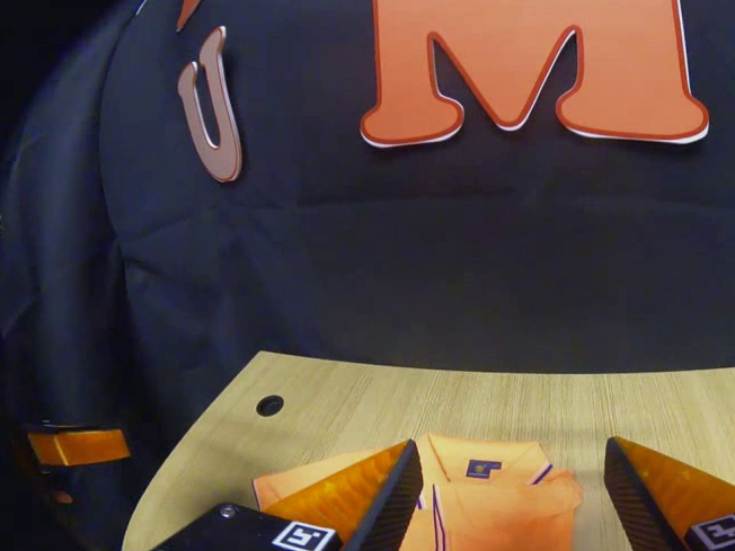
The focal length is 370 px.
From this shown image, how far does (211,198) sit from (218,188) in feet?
0.094

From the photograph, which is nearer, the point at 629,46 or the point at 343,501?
the point at 343,501

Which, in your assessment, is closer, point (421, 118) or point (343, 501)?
point (343, 501)

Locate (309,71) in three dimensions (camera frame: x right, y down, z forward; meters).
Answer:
(-0.093, -0.262, 0.359)

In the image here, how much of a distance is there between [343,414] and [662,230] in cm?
49.6

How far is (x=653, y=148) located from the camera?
236mm

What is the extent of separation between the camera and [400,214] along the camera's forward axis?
414mm

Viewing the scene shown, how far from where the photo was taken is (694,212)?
24.3 centimetres

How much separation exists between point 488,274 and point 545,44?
0.967ft

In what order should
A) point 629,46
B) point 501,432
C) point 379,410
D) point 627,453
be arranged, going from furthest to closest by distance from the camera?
1. point 379,410
2. point 501,432
3. point 629,46
4. point 627,453

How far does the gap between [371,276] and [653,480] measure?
436 mm

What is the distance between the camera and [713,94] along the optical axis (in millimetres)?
170

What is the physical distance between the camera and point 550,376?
450mm

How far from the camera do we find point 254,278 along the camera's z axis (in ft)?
2.025

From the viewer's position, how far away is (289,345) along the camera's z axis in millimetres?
684

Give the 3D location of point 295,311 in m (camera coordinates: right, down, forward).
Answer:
(-0.126, 0.066, 0.613)

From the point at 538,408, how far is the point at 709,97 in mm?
464

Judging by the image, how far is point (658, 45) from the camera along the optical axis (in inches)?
6.90

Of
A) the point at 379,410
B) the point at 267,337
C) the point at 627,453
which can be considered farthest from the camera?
the point at 267,337

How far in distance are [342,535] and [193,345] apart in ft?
2.275

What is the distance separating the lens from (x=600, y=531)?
0.683 ft

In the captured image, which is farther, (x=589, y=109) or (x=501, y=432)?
(x=501, y=432)

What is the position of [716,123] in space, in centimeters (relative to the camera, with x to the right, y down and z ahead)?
(29.0, -17.4, 18.4)
